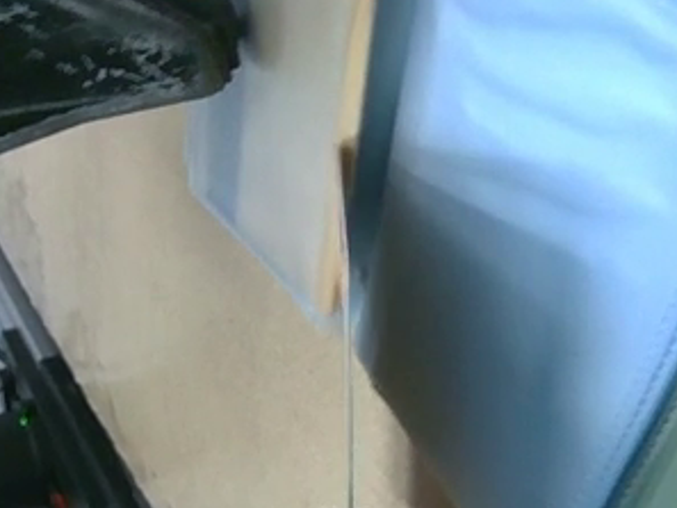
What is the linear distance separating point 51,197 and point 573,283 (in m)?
0.377

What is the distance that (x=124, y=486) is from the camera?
47.6cm

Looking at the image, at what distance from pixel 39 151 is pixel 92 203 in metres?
0.087

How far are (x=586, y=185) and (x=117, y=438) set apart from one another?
0.365m

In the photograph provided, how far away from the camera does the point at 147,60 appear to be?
0.575ft

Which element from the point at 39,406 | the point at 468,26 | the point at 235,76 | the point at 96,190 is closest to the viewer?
the point at 468,26

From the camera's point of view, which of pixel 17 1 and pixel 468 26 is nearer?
pixel 468 26

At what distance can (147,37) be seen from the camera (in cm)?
17.2

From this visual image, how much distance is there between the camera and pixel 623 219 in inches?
4.55

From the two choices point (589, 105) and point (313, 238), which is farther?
point (313, 238)

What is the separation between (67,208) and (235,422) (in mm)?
181

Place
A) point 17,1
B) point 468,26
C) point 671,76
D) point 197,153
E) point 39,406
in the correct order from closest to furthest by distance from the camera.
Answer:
point 671,76 < point 468,26 < point 17,1 < point 197,153 < point 39,406

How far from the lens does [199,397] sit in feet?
1.045

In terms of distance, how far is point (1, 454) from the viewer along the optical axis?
542mm

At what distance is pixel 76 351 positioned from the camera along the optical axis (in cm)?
49.5

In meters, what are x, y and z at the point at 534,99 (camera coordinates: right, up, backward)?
(0.025, 0.019, -0.125)

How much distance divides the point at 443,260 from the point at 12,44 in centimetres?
8.6

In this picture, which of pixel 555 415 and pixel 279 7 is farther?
pixel 279 7

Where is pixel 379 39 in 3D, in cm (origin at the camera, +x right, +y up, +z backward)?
(0.6, 3.2, -15.1)

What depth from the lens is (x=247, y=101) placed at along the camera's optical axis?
18.7 cm

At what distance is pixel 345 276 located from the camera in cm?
17.5

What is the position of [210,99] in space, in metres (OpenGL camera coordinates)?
(-0.025, 0.031, -0.200)

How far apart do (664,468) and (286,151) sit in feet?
0.294
